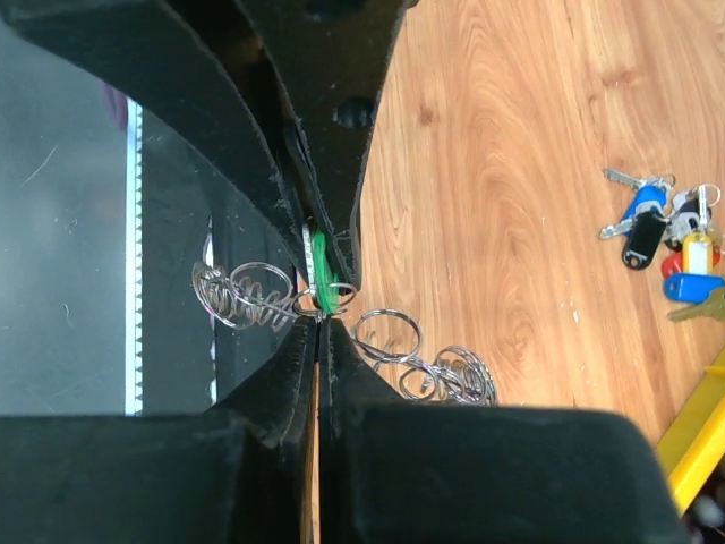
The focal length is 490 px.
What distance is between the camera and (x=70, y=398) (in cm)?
33.9

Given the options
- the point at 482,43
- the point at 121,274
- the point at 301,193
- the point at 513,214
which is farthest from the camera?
the point at 482,43

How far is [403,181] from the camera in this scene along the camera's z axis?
396 mm

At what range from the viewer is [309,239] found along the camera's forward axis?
125mm

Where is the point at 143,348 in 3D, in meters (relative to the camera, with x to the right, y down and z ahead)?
(-0.164, 0.057, 0.350)

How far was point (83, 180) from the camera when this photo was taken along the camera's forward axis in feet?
1.213

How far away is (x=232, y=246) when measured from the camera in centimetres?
37.1

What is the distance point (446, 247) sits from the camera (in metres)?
0.389

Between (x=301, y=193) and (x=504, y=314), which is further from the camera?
(x=504, y=314)

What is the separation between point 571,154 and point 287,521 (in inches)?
16.34

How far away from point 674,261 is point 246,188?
15.54 inches

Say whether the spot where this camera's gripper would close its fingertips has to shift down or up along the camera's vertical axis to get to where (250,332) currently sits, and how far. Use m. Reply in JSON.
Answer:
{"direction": "down", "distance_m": 0.028}

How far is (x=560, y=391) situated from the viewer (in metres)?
0.376

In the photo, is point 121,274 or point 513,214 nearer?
point 121,274

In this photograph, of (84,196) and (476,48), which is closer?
(84,196)

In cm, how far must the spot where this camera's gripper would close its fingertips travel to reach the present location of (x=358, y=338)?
22.2

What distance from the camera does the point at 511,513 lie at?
0.030m

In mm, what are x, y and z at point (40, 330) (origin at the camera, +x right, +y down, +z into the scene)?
(-244, 44, 346)

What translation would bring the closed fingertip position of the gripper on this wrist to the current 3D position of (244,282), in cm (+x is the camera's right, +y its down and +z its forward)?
(-7.1, -0.9, 21.8)

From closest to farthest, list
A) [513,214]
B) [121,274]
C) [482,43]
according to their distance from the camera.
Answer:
[121,274]
[513,214]
[482,43]

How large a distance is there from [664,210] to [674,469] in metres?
0.199

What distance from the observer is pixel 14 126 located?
0.373 meters

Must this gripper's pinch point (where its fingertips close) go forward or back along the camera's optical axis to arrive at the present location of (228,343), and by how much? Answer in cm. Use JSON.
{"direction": "forward", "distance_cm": 20.9}

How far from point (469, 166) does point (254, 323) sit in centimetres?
21.4

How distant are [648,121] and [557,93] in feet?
0.255

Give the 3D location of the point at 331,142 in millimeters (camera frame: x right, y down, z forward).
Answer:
(-6, -26, 96)

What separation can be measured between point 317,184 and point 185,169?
1.011 ft
